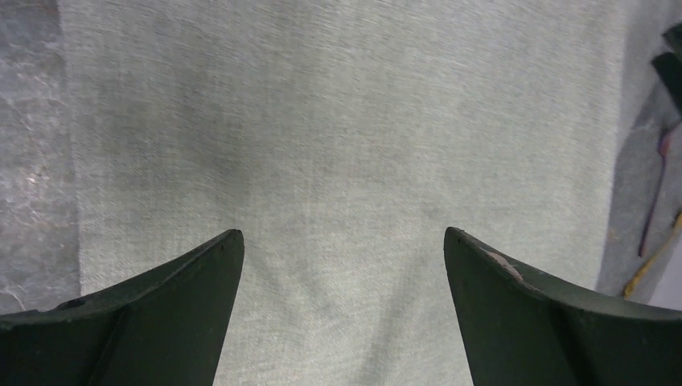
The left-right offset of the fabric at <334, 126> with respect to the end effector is 4 mm left.
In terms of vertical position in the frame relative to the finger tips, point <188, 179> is further up.
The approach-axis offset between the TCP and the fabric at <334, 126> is 69 mm.
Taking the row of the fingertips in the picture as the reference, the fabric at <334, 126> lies above it.
